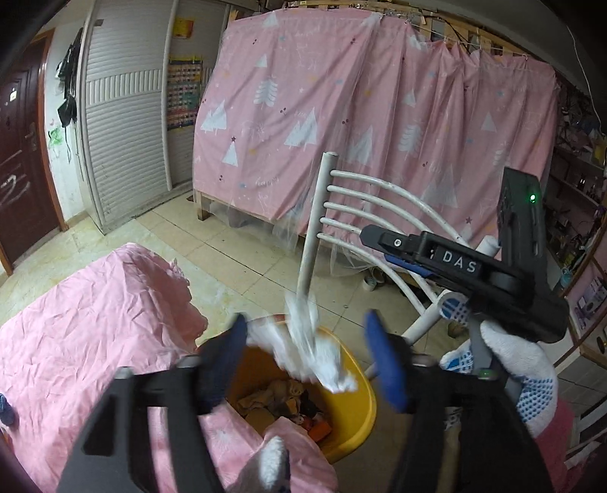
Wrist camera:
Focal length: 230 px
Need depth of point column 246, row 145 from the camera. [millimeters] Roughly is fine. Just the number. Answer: 1189
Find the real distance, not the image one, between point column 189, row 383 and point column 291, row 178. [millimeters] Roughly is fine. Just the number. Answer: 1208
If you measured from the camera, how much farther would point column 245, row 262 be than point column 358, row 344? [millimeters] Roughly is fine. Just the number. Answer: 337
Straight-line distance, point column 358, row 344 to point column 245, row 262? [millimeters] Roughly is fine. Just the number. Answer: 810
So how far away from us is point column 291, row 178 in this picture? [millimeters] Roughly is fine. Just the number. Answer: 1177
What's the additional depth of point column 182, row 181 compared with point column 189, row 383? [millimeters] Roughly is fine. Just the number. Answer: 1916
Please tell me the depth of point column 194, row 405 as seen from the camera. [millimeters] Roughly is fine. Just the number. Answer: 53
